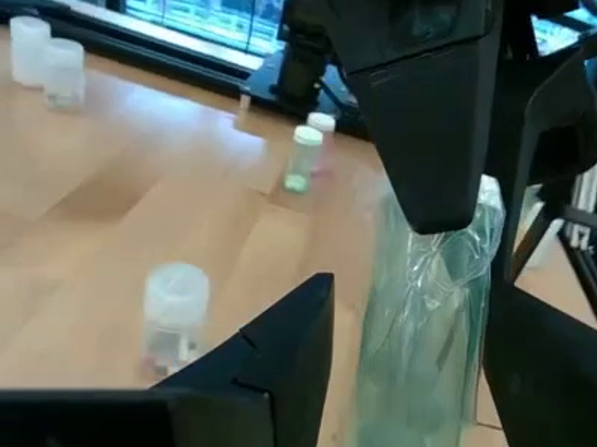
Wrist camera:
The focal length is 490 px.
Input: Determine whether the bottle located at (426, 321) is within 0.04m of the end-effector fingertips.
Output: yes
